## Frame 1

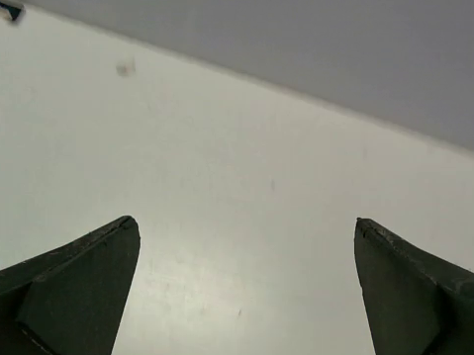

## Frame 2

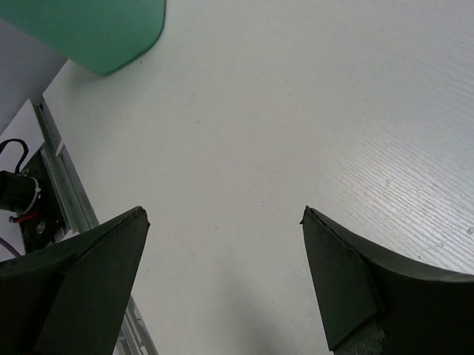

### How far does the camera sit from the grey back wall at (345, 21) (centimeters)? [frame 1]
About 47.5cm

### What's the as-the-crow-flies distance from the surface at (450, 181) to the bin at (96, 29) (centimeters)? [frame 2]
About 48.9cm

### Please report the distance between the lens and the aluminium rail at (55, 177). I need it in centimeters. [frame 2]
About 50.0cm

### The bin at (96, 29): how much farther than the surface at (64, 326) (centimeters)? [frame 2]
About 35.4cm

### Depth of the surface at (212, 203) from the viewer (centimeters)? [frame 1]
About 52.5cm

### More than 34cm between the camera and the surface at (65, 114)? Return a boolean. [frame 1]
True

